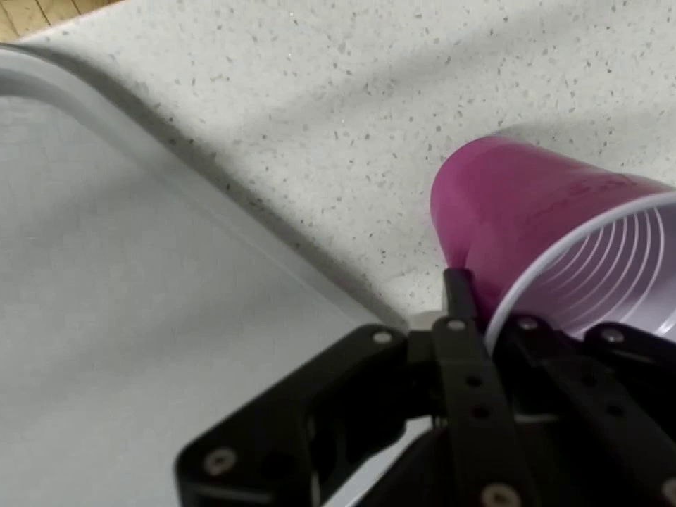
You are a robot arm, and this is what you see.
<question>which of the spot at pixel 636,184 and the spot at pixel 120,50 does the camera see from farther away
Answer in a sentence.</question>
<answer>Looking at the spot at pixel 636,184 and the spot at pixel 120,50, the one further back is the spot at pixel 120,50.</answer>
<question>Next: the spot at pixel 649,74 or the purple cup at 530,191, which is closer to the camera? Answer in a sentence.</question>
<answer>Of the spot at pixel 649,74 and the purple cup at 530,191, the camera is closer to the purple cup at 530,191.</answer>
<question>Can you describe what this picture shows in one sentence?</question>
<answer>A black robotic gripper is at a pinkish-purple cup with a white inside, lying on its side on a speckled white surface next to a grey tray-like object.</answer>
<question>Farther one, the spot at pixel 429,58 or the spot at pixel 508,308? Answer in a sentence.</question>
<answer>Of the spot at pixel 429,58 and the spot at pixel 508,308, the more distant from the viewpoint is the spot at pixel 429,58.</answer>
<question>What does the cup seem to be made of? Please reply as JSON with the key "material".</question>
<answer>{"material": "plastic"}</answer>
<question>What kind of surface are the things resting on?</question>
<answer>A speckled white countertop</answer>
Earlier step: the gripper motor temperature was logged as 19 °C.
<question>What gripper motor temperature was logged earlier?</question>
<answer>19 °C</answer>
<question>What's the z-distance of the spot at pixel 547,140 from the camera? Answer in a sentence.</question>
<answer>From the lens, the spot at pixel 547,140 is about 25.0 cm away.</answer>
